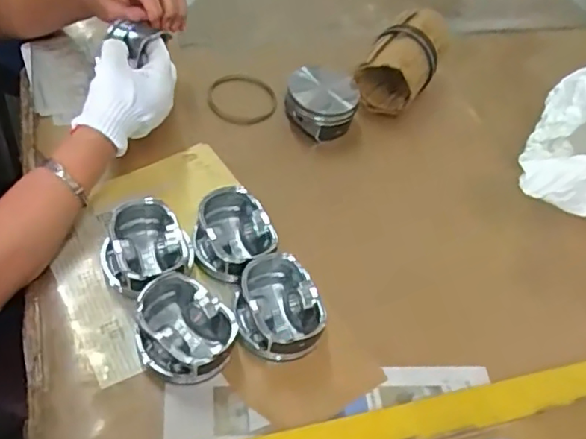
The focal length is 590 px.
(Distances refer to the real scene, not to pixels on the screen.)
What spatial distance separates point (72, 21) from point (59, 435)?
492mm

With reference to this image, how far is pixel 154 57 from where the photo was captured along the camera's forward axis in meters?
0.581

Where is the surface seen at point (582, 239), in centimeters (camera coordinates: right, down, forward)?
(30.6, 2.1, 64.9)

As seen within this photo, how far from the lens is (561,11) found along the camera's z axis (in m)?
1.017

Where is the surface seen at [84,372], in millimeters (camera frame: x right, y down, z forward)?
(-176, 129, 484)

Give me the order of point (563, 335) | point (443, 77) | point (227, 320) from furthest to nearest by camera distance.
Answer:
point (443, 77), point (563, 335), point (227, 320)

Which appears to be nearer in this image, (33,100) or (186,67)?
(33,100)

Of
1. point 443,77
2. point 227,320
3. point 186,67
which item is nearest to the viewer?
point 227,320

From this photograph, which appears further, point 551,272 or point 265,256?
point 551,272

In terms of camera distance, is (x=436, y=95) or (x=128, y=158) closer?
(x=128, y=158)

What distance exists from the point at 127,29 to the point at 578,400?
0.558 m

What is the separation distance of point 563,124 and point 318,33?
377 mm

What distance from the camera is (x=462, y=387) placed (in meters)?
0.541

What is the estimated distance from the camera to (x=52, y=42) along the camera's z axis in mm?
715

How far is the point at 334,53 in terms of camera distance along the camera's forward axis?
89.0 cm

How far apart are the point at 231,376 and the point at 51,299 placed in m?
0.177

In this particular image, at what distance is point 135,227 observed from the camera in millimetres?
562

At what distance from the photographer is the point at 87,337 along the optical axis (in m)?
0.502

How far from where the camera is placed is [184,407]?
486 mm

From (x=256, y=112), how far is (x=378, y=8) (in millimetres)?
378

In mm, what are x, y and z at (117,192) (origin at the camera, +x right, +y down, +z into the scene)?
(-187, -29, 609)

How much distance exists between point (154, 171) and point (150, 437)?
0.938ft

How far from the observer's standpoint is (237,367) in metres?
0.509
